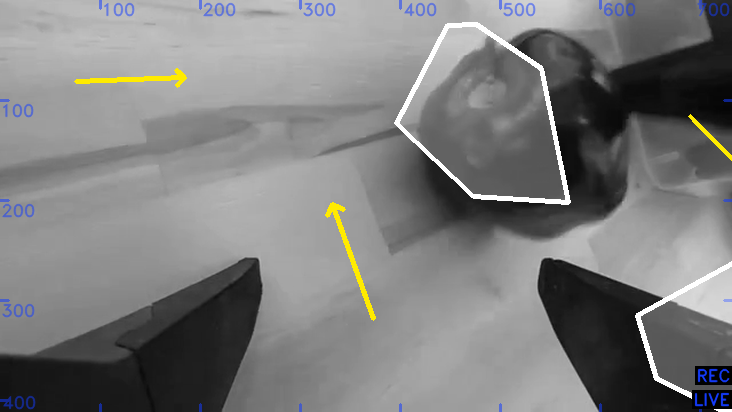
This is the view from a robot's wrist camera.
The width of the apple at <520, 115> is 2.8in.
